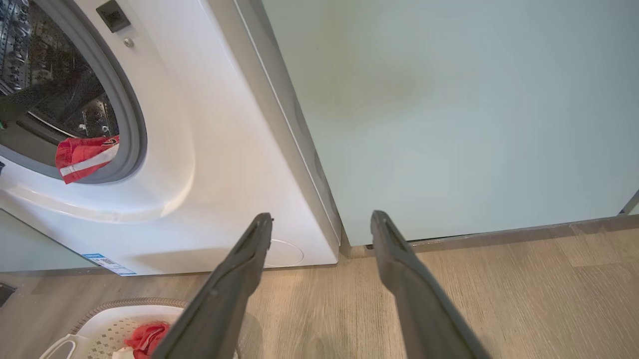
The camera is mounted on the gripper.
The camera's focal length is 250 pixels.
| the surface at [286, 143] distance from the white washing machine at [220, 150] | 3.1 in. |
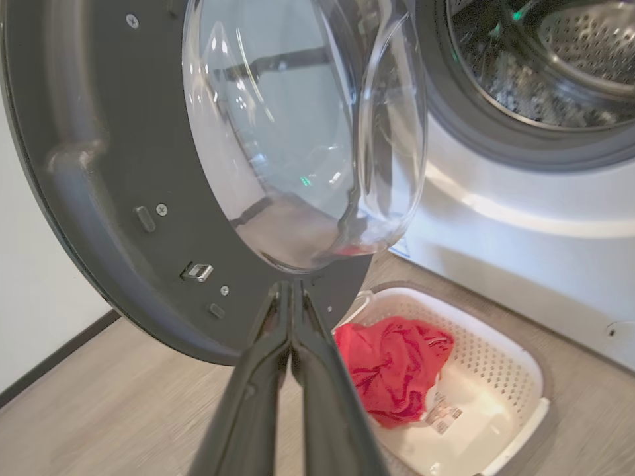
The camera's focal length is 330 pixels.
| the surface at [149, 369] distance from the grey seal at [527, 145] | 36.4 in. |
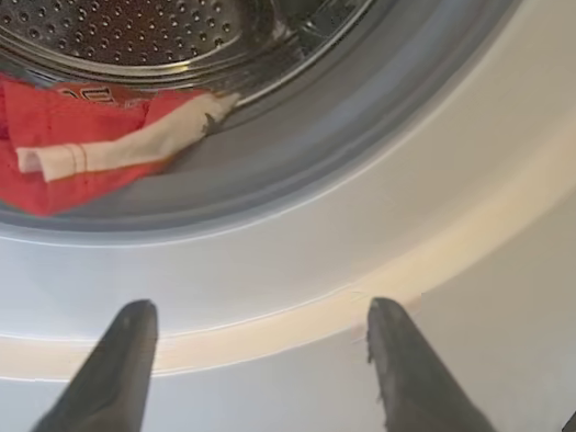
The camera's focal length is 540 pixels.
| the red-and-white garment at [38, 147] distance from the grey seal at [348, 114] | 5.2 in. |
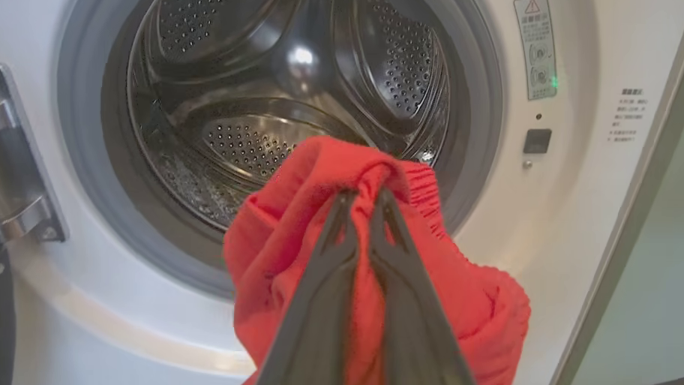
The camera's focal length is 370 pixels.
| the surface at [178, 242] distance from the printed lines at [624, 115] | 15.4 in. |
